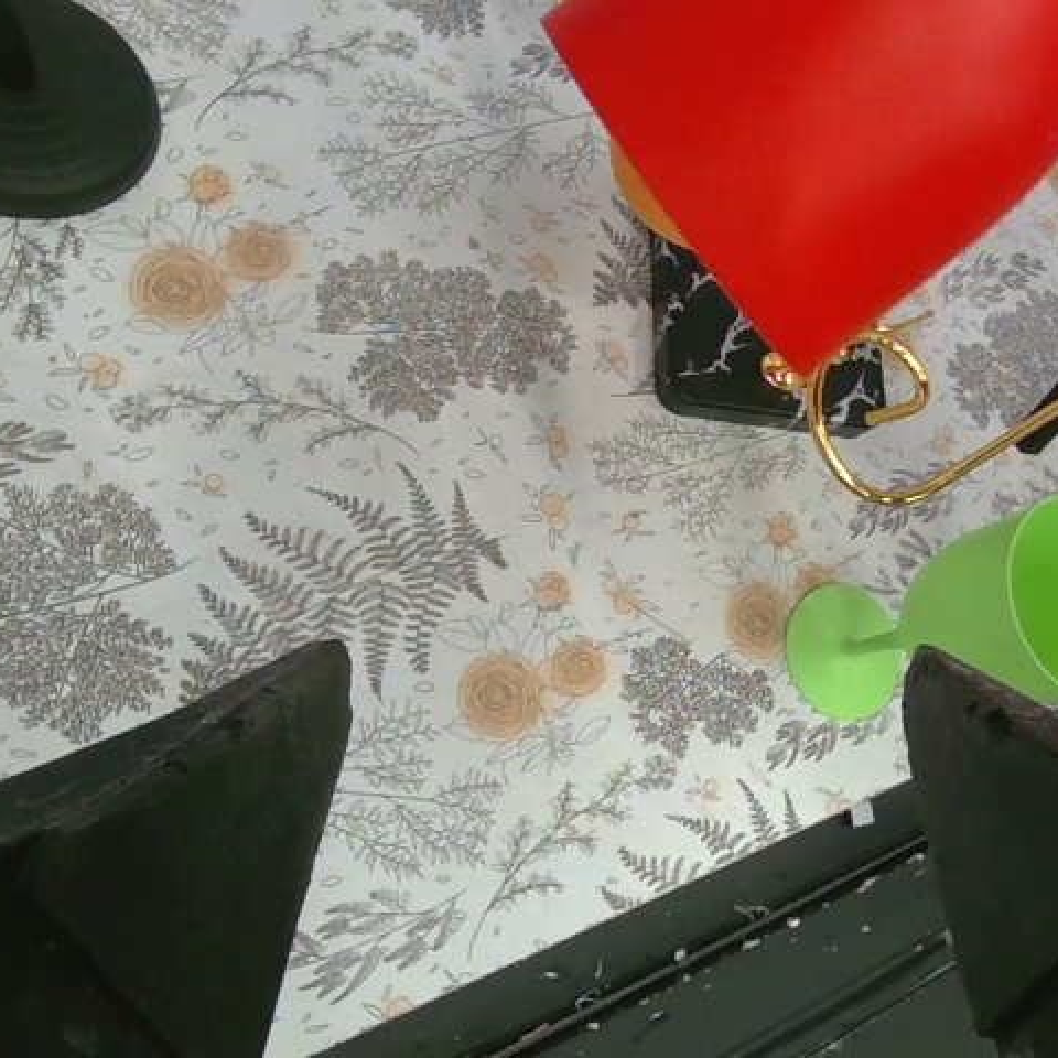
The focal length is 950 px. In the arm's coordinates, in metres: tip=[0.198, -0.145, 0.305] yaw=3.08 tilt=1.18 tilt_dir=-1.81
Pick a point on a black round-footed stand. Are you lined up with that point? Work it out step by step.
Black round-footed stand: at (14, 109)
Going straight down, the gripper lands at: (359, 748)
Gap right in the picture ≈ -0.169 m
Gap up in the picture ≈ 0.261 m
Picture right, in the arm's axes = (cos(yaw), sin(yaw)) = (cos(3.08), sin(3.08)) = (-0.998, 0.062)
Picture up, in the arm's axes = (-sin(yaw), cos(yaw)) = (-0.062, -0.998)
Move = gap right * picture right + gap up * picture up = -0.169 * (-0.998, 0.062) + 0.261 * (-0.062, -0.998) = (0.152, -0.271) m
Target = tip + move = (0.198, -0.145) + (0.152, -0.271) = (0.350, -0.416) m
Length of the move = sqrt(0.152^2 + (-0.271)^2) = 0.311 m
Lined up (within 0.02 m)? 0.311 >= 0.02, so no
